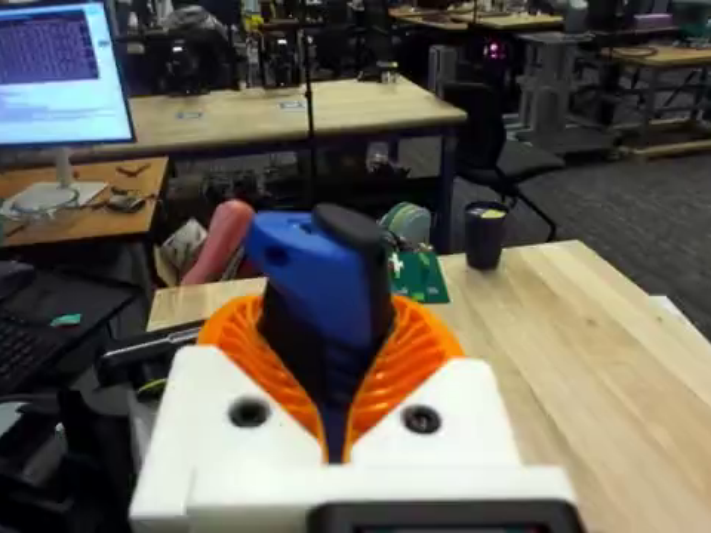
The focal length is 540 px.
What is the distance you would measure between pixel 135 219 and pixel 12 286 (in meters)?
0.573

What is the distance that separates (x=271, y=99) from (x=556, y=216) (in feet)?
5.663

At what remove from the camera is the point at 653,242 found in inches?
113.45

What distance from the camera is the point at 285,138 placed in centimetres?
221.5

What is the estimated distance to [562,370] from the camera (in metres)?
0.725

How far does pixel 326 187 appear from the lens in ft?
8.661

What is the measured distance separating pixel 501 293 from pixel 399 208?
1.367ft

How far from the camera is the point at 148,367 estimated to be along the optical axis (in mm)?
266

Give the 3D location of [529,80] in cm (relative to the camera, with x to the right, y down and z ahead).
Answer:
(126.7, -136.4, 402.7)

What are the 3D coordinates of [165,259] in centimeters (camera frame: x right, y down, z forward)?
(-42.1, -1.5, 117.5)

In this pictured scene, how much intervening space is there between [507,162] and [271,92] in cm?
127.0

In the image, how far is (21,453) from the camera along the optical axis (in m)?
0.350

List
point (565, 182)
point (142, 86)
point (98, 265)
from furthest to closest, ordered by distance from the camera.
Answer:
1. point (565, 182)
2. point (142, 86)
3. point (98, 265)

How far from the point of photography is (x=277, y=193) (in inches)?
108.19

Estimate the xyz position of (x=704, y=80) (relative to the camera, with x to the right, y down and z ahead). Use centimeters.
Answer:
(255.5, -137.0, 411.4)

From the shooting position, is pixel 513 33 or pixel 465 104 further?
pixel 513 33

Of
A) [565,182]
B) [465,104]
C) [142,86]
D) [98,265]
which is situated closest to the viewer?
[98,265]

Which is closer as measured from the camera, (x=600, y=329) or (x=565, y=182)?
(x=600, y=329)

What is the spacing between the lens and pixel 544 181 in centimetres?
363.5

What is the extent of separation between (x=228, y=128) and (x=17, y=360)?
171.1 centimetres

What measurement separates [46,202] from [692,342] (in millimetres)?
1584

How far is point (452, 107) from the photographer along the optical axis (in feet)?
7.774

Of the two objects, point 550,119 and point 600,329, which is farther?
point 550,119
